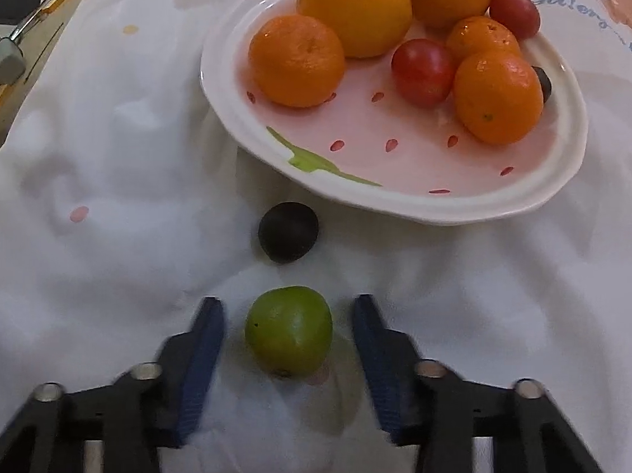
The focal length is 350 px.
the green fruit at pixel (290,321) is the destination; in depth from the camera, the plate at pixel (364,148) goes closer
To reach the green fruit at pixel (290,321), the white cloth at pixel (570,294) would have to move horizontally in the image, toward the left.
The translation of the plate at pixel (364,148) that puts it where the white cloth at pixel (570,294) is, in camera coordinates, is 7.5 centimetres right, 6.0 centimetres down and 5.0 centimetres back.
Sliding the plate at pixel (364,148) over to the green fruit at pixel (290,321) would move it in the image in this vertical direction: down.
